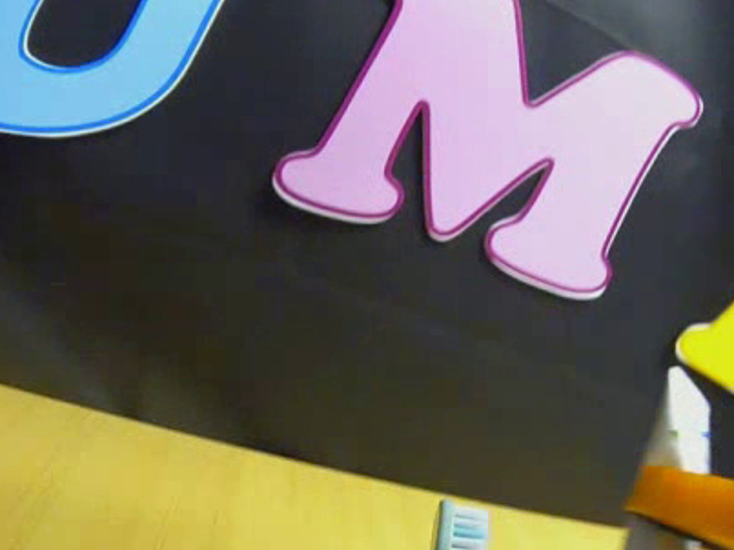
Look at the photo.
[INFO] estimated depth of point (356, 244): 57.6 centimetres
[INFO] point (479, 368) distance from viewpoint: 63.5 centimetres
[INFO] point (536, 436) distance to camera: 67.6 centimetres
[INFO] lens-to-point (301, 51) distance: 50.3 centimetres
